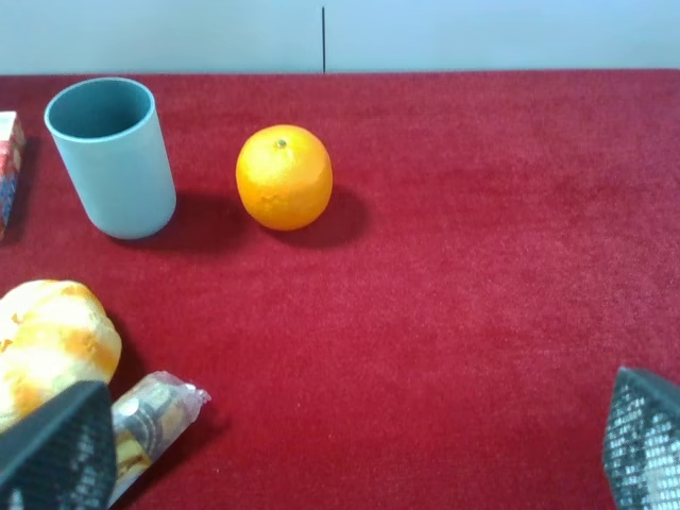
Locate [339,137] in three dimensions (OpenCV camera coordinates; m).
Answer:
(-0.003, -0.107, 0.585)

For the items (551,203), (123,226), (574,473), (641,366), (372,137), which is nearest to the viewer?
(574,473)

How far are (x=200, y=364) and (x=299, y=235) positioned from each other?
0.432 feet

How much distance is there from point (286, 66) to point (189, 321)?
0.309 meters

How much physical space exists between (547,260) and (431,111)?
0.196m

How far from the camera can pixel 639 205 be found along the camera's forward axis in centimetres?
53.4

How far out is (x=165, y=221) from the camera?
1.656ft

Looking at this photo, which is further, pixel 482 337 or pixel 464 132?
pixel 464 132

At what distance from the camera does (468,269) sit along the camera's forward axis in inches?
19.23

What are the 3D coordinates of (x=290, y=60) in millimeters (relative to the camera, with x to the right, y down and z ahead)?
(-51, -193, 642)

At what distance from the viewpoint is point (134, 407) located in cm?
37.0

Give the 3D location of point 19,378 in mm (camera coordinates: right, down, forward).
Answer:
(-186, 71, 377)

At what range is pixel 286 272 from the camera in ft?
1.587

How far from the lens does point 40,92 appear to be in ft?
2.027

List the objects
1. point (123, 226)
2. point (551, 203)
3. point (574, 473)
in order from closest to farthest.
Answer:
1. point (574, 473)
2. point (123, 226)
3. point (551, 203)

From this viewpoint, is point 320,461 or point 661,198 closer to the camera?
point 320,461

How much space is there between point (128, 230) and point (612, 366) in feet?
1.171

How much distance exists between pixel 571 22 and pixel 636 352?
0.342 metres

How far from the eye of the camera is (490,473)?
0.387 metres

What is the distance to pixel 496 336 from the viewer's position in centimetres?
45.0

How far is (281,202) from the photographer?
470 millimetres

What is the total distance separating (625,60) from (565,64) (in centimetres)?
6.0
